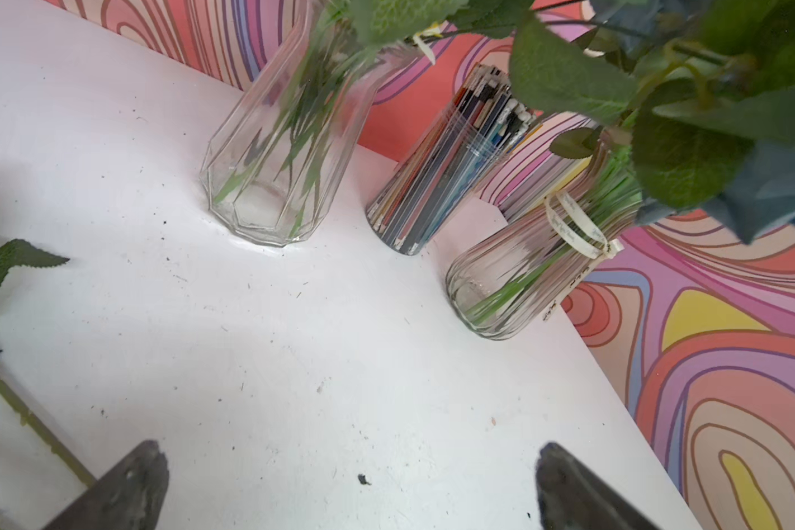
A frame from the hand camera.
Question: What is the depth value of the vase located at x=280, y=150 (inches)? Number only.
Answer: 10.9

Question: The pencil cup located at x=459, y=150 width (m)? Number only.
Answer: 0.071

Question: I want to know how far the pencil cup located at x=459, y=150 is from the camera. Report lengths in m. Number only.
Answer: 0.363

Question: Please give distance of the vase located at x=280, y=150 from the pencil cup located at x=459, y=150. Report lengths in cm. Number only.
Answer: 18.2

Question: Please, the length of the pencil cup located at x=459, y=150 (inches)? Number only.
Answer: 6.4

